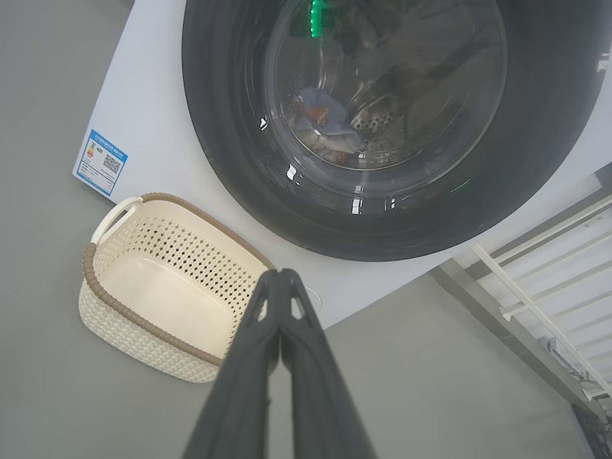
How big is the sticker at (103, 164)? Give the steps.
True span ≈ 6.9 cm
Edge pixels: (82, 154), (120, 172)
Span in the image = sqrt((120 - 82)^2 + (172 - 154)^2) = 42 px
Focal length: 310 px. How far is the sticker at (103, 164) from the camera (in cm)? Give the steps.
Depth = focal length * true span / span in the image = 310 * 6.9 / 42 = 50.9 cm
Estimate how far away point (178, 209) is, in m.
0.512
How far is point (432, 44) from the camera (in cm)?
37.5
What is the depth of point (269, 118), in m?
0.439
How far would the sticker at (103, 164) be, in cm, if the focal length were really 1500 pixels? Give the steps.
Depth = focal length * true span / span in the image = 1500 * 6.9 / 42 = 246.4 cm
